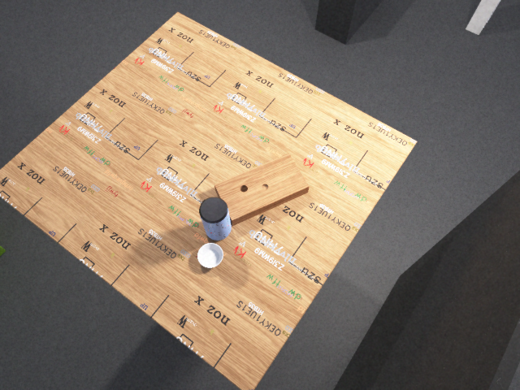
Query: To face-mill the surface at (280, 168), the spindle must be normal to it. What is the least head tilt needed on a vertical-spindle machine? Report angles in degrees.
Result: 0
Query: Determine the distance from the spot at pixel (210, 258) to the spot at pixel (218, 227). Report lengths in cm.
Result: 10.3
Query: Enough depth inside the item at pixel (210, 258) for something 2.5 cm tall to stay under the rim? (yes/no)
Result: no
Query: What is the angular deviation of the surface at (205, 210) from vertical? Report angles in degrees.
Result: 89
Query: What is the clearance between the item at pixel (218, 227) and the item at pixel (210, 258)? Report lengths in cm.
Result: 1.3
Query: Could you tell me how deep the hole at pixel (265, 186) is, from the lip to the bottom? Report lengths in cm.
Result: 0.6
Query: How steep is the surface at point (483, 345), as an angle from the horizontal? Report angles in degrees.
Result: 90
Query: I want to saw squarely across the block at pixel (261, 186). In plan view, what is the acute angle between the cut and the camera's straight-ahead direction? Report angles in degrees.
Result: 26
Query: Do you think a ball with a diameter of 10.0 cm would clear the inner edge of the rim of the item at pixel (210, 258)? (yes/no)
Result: no
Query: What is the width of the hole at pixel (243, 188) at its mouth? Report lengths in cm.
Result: 2.0
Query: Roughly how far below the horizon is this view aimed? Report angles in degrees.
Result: 64
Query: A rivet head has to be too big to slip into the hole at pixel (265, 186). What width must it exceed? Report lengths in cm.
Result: 1.7
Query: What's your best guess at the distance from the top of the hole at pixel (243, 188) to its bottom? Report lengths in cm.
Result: 1.4
